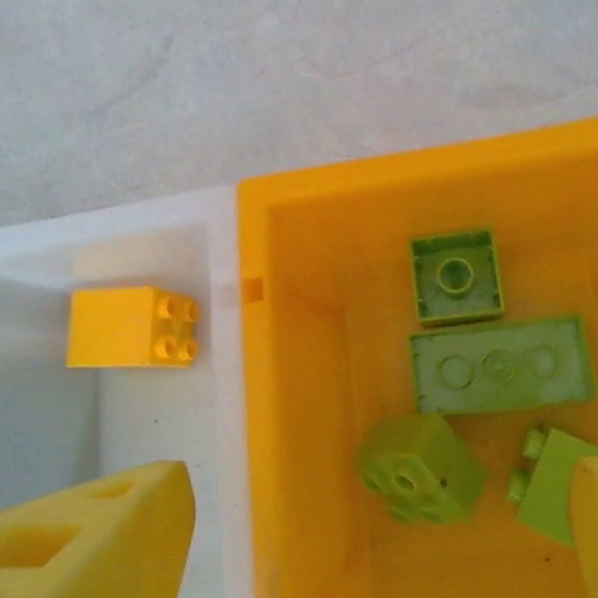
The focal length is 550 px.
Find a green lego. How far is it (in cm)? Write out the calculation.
Location: (418, 468)
Edge pixels: (380, 423), (461, 518)
Size in the image = √((461 − 380)² + (518 − 423)²) = 125 px
True size ≈ 4.0 cm
Depth = focal length × true size / size in the image = 550 × 4.0 / 125 = 17.6 cm
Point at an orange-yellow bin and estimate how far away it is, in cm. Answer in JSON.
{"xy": [255, 406], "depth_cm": 14.9}
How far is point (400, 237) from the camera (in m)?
0.194
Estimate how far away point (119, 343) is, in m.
0.216
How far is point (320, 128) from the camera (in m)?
0.250
